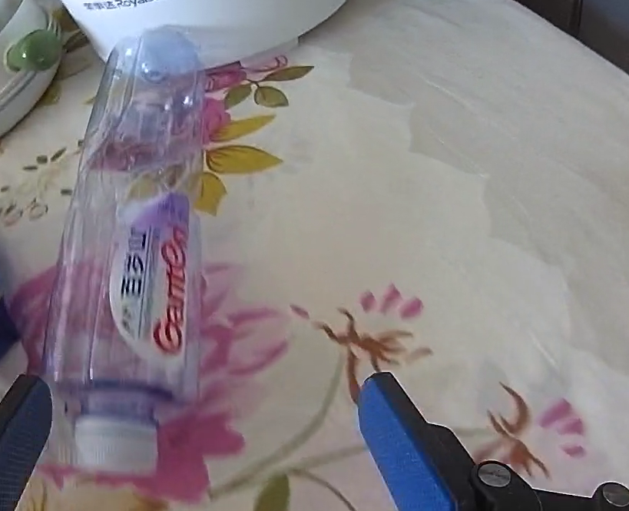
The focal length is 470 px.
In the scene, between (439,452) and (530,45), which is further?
(530,45)

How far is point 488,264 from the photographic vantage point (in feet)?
0.645

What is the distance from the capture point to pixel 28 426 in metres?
0.086

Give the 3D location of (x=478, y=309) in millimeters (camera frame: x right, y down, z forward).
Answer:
(69, 22, 188)

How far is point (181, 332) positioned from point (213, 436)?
4.9cm

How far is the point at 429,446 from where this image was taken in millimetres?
88

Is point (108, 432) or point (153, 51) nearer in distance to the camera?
point (108, 432)

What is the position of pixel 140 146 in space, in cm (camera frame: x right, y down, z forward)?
(-7.8, -5.0, 20.1)

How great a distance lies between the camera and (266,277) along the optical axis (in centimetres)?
21.2

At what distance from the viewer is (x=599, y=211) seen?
198 mm

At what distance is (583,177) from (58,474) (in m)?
0.287

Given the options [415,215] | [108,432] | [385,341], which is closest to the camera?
[108,432]

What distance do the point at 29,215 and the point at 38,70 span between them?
104mm

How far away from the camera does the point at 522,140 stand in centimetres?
22.6

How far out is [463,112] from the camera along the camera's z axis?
241mm

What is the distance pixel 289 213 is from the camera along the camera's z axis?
0.748ft

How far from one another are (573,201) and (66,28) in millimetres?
448

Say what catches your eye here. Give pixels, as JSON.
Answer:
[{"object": "clear plastic bottle", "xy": [135, 237]}]
